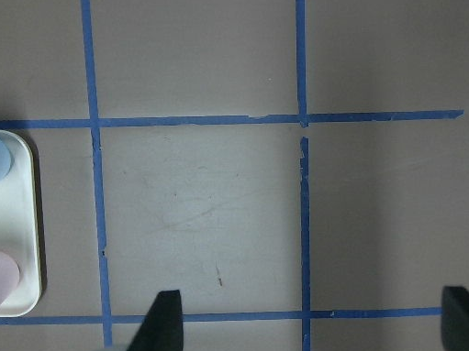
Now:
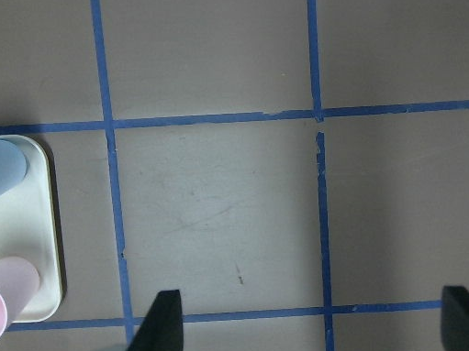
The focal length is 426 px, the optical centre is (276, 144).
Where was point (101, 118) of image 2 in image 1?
[87, 116]
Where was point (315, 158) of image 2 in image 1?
[298, 162]
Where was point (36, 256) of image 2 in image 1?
[17, 251]
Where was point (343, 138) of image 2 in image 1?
[327, 144]
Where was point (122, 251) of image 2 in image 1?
[103, 249]
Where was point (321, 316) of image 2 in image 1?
[299, 320]
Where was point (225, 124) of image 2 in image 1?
[210, 126]
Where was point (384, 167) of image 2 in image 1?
[366, 174]
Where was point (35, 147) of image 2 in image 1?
[20, 142]
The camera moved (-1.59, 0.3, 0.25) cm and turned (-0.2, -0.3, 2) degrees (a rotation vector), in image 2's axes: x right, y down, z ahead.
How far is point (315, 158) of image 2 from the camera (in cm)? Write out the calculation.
Same point in image 1: (298, 162)
Lens distortion: small
With the camera's turn undone = (298, 162) rotated by (0.2, 0.3, -2) degrees = (301, 160)
Disparity in x = 301 - 315 = -14 px
Pixels from centre = 301 - 276 = 25 px
Depth = (focal length * move right - pixels from centre * move ahead) / disparity = (426 * (-1.59) - 25 * 0.25) / (-14) = (-677.34 - 6.25) / (-14) = -683.59 / (-14) = 48.8 cm
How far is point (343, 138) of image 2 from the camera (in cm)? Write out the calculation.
Same point in image 1: (327, 144)
Lens distortion: small
With the camera's turn undone = (327, 144) rotated by (0.2, 0.3, -2) degrees = (329, 141)
Disparity in x = 329 - 343 = -14 px
Pixels from centre = 329 - 276 = 53 px
Depth = (focal length * move right - pixels from centre * move ahead) / disparity = (426 * (-1.59) - 53 * 0.25) / (-14) = (-677.34 - 13.25) / (-14) = -690.59 / (-14) = 49.3 cm
